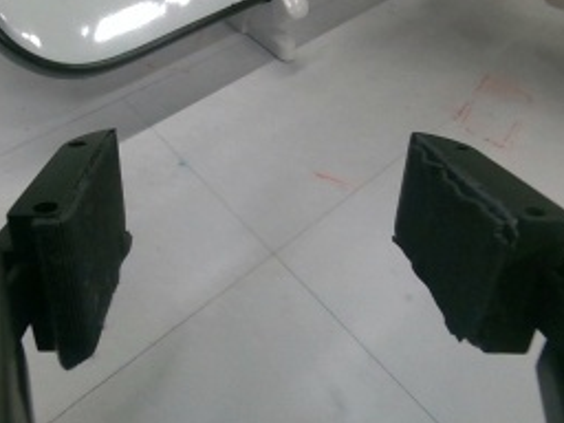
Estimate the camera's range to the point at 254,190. 18.2 centimeters
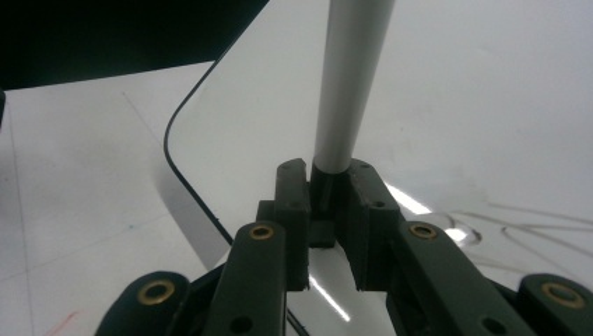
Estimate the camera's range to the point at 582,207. 8.5 centimeters
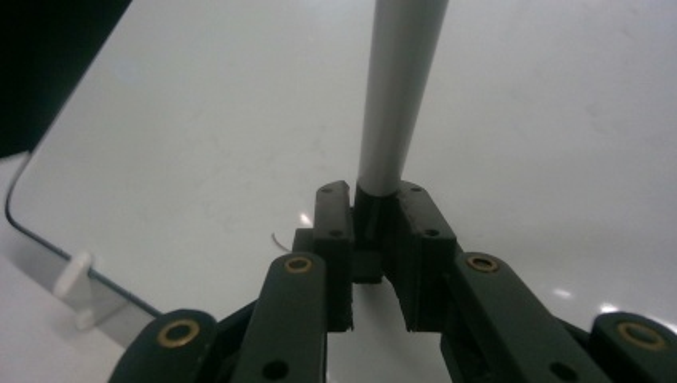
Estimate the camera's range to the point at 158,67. 21.8 centimeters
